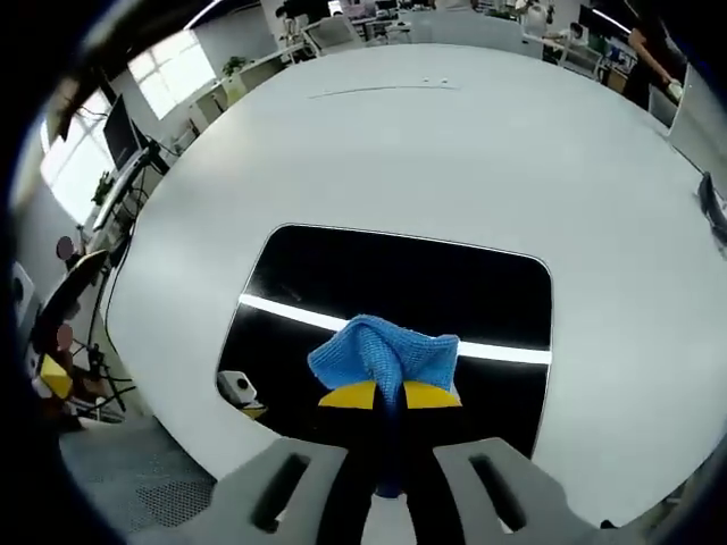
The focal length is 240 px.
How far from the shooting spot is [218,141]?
0.41 metres

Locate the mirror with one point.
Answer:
(398, 295)

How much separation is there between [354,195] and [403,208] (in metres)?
0.05

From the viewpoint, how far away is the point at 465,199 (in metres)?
0.19

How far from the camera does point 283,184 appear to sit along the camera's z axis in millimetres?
244

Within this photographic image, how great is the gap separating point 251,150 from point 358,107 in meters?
0.19

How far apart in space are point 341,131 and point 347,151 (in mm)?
61

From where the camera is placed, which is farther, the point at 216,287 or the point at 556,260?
the point at 216,287

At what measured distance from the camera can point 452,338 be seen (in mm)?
108

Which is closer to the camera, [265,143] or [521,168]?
[521,168]

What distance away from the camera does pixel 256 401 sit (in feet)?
0.45

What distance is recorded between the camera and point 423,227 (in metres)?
0.18

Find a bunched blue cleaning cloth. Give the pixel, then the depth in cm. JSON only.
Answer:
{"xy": [384, 352], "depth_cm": 10.5}

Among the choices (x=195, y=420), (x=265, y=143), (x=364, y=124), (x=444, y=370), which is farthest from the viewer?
(x=265, y=143)

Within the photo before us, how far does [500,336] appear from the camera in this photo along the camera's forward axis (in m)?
0.13

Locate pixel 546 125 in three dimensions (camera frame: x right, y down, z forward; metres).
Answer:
(0.249, -0.221, 0.229)

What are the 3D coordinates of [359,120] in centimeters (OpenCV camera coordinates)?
(-2.3, -21.8, 28.3)

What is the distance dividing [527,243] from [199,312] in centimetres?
29.9

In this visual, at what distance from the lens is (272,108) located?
41.5 centimetres

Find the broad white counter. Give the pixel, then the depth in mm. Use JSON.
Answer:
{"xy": [454, 147], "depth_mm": 222}
